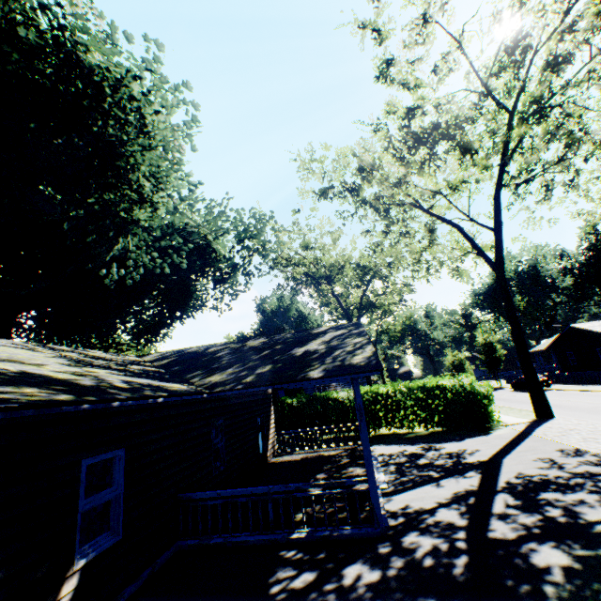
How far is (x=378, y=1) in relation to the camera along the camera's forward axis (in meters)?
14.0

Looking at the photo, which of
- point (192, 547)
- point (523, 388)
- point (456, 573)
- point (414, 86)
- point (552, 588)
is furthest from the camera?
point (523, 388)

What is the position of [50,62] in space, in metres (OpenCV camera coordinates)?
(-10.57, -10.05, 12.69)

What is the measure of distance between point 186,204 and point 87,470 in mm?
16045

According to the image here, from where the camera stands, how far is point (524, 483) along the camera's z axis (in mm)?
8625

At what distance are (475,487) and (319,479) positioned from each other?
16.8 feet

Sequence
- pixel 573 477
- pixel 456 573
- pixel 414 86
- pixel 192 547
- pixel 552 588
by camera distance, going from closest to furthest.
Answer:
pixel 552 588, pixel 456 573, pixel 192 547, pixel 573 477, pixel 414 86

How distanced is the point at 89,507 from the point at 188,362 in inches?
234

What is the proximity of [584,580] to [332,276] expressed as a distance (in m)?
29.8

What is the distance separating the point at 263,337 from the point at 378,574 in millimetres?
9020

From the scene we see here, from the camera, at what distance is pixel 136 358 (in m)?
13.1

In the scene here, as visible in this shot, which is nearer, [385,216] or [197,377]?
[197,377]

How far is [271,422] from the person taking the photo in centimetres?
1694

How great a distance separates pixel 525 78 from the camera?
16.0 metres

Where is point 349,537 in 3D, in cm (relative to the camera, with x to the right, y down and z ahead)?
(109, 526, 666)

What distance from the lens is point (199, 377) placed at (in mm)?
8992

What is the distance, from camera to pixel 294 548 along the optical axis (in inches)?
264

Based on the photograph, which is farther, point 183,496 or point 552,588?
point 183,496

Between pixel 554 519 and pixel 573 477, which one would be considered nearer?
pixel 554 519

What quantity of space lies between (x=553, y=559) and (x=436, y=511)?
8.83 ft

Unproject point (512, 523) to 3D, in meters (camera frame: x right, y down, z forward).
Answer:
(4.63, 4.88, 6.57)

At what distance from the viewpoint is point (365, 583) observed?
525cm

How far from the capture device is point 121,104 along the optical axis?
1304 centimetres
